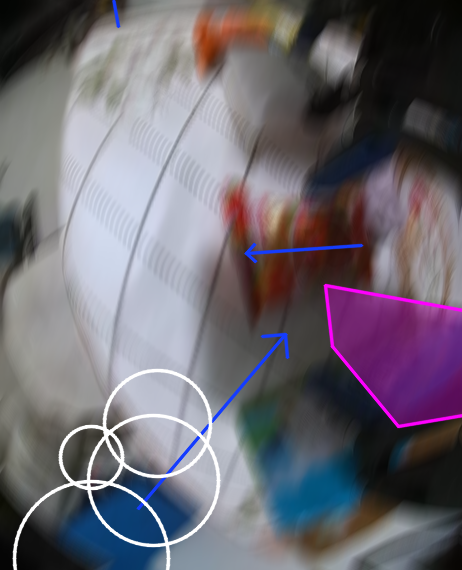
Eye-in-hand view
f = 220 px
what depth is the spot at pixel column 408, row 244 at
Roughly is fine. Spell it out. Twenty-one centimetres
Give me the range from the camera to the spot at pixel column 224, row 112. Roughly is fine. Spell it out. Fifteen centimetres
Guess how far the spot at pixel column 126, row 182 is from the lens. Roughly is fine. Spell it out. Thirteen centimetres
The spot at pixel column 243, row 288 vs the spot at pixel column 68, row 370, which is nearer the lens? The spot at pixel column 243, row 288
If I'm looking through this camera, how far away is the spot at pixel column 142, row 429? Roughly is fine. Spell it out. Fourteen centimetres
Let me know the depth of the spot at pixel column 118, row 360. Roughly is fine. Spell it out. Thirteen centimetres
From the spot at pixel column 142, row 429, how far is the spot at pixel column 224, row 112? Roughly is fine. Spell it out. Twenty-eight centimetres
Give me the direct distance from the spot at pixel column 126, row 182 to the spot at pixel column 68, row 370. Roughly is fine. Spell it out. Fifty-one centimetres
